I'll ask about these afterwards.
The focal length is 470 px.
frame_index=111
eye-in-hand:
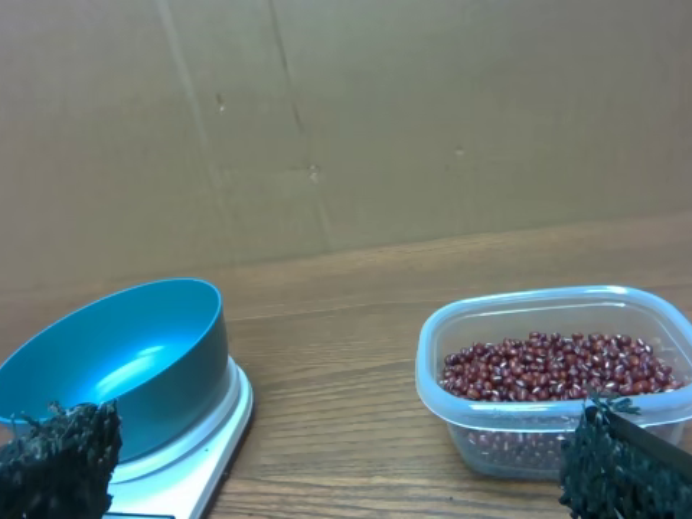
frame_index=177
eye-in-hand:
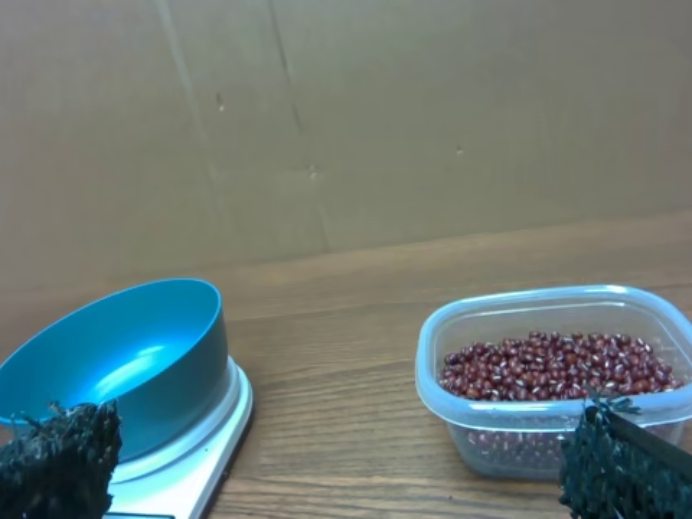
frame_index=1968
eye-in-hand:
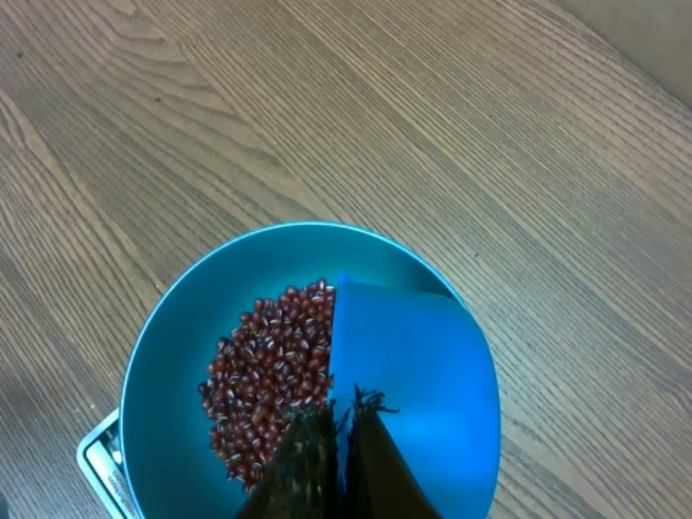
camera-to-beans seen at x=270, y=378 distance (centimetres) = 26
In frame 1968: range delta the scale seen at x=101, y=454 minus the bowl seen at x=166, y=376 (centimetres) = 5
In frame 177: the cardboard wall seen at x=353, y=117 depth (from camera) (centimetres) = 58
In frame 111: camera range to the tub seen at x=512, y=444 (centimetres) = 26
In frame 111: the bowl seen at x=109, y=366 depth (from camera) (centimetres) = 41
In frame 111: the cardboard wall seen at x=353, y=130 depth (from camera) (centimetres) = 59
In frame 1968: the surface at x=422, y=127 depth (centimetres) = 35
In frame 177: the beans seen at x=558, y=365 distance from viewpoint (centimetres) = 30
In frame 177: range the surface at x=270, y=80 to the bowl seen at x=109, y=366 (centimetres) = 38
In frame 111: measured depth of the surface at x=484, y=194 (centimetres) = 59
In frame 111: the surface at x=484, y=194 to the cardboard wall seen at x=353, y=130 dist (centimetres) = 18
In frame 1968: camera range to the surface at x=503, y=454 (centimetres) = 29
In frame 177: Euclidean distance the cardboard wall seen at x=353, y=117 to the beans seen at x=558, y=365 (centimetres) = 39
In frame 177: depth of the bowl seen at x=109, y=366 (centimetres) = 41
